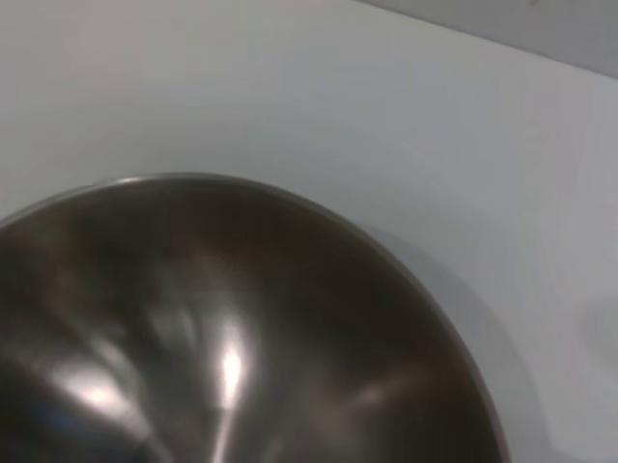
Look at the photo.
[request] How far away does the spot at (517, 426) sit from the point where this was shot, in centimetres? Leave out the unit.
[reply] 26.9
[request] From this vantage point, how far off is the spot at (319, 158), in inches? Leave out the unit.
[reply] 12.8
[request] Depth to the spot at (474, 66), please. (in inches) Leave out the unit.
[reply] 13.8
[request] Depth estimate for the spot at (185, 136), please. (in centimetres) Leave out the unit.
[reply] 33.5
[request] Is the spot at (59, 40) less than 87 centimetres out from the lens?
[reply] yes
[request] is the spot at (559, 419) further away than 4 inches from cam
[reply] yes
